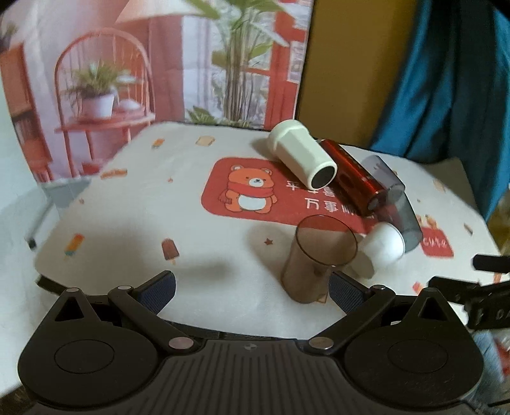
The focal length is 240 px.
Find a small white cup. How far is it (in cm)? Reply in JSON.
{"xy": [384, 244], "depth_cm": 28.3}
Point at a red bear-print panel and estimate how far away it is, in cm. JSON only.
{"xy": [255, 191], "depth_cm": 42.1}
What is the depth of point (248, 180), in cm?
44.3
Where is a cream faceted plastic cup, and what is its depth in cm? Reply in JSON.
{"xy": [301, 157], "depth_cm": 40.8}
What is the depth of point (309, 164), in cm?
39.7
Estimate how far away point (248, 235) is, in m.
0.347
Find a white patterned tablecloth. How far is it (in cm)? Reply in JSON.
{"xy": [127, 230], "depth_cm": 33.1}
